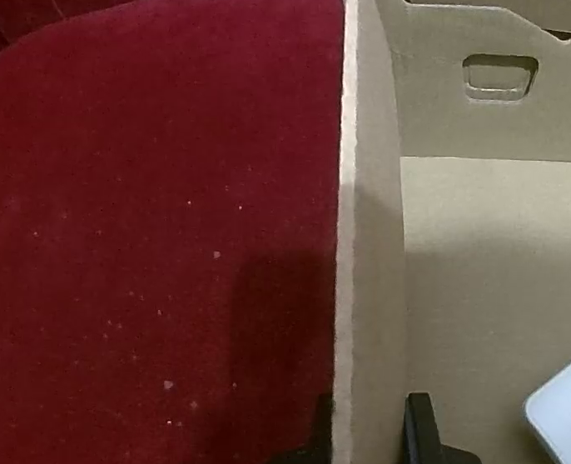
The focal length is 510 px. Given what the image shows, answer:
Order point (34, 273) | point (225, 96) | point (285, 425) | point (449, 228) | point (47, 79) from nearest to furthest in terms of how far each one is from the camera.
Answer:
point (285, 425) < point (449, 228) < point (34, 273) < point (225, 96) < point (47, 79)

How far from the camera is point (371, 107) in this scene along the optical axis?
0.126m

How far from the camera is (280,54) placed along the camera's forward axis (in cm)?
30.5

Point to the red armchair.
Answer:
(86, 286)

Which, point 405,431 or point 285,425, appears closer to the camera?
point 405,431

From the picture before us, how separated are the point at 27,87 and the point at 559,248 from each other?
373mm

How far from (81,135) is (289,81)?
13.2 centimetres

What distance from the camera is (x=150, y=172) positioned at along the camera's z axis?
0.880 feet

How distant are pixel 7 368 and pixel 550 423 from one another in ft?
0.779

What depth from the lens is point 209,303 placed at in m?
0.218

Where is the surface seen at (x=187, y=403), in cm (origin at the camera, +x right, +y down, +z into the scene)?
(-4.1, 6.7, 19.5)

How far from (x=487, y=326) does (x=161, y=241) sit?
15.2cm

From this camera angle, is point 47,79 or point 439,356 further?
point 47,79

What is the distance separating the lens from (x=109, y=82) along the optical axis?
0.325 meters

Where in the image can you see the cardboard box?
(369, 218)

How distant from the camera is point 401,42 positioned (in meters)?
0.179

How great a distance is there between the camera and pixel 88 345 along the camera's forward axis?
0.218m

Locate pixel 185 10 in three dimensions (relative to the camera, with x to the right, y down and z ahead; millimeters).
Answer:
(-81, -168, 361)

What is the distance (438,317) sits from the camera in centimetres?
19.3
